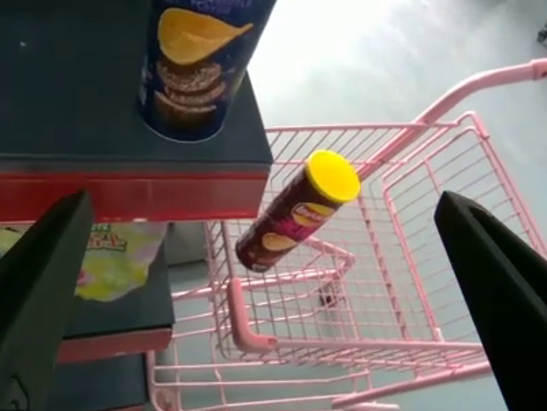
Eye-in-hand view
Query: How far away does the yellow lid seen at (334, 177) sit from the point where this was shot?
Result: 52.0 centimeters
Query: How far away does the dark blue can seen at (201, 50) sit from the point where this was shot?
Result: 25.0 centimeters
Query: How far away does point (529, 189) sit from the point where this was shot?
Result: 203.2 centimeters
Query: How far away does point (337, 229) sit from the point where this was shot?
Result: 147.5 centimeters
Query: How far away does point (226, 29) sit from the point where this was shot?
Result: 24.1 centimeters
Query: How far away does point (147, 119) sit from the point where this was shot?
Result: 30.5 centimeters
